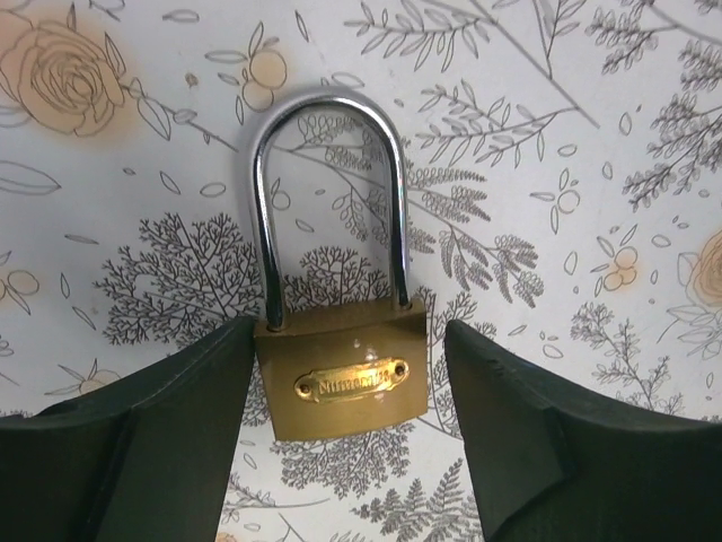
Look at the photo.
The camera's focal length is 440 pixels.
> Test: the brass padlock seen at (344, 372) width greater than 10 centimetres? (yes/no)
No.
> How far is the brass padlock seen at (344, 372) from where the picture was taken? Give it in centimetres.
14.2 centimetres.
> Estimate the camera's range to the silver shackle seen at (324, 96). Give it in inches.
4.9 inches.
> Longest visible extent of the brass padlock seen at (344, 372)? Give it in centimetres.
11.0 centimetres.
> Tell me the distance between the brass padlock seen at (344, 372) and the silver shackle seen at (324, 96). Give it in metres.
0.083 metres.
